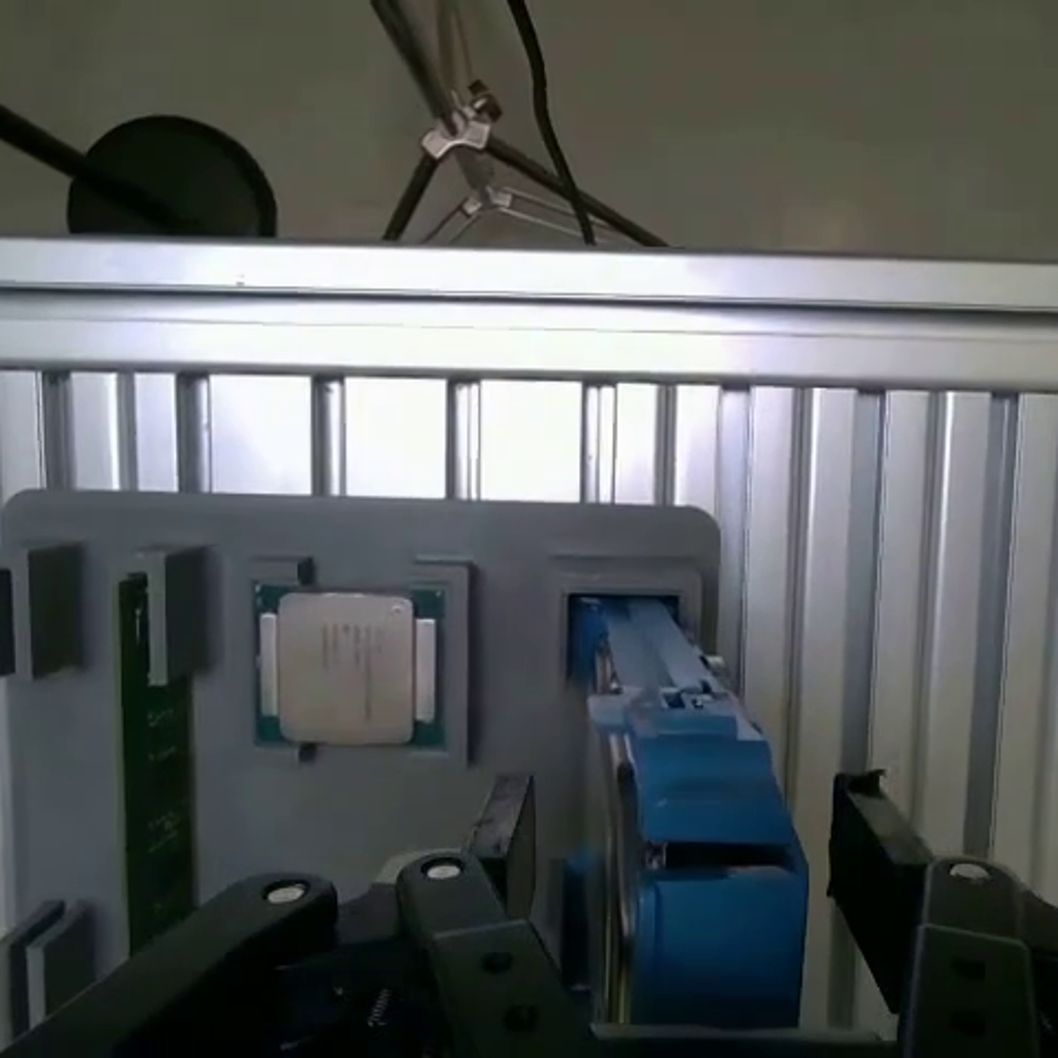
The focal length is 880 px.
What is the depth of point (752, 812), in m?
0.115
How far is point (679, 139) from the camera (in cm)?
108.3
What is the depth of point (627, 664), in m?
0.179
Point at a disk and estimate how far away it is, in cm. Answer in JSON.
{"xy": [671, 728], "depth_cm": 13.6}
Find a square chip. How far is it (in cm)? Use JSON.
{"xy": [344, 664], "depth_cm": 24.2}
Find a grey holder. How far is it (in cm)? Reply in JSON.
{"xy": [508, 552], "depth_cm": 25.1}
